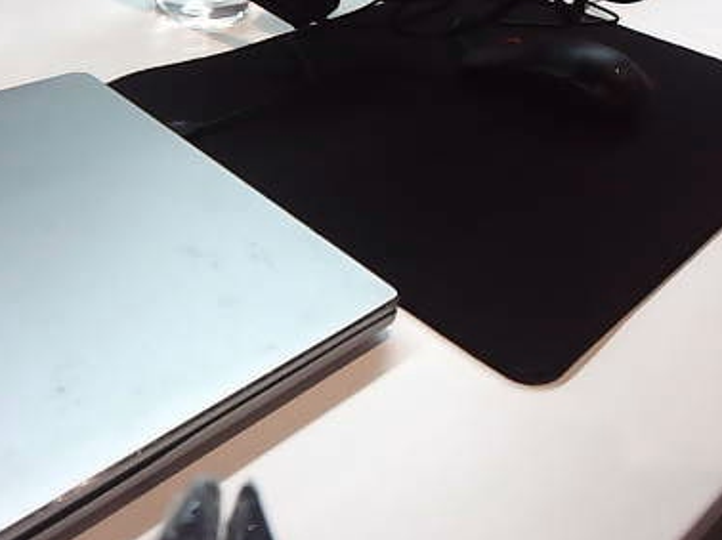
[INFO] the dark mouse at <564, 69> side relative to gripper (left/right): Right
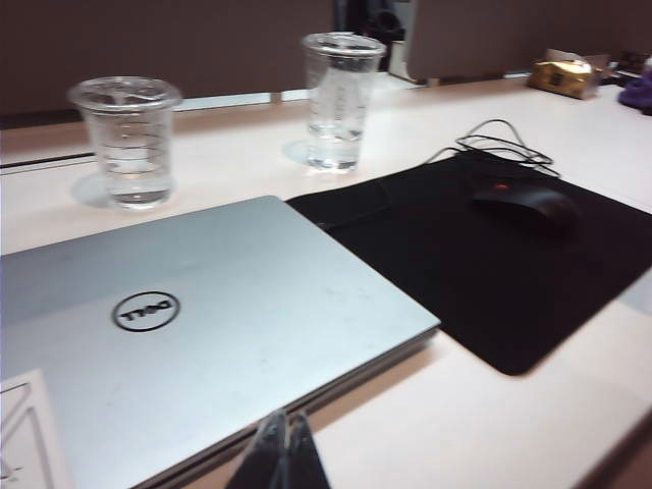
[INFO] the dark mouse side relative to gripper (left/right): Right
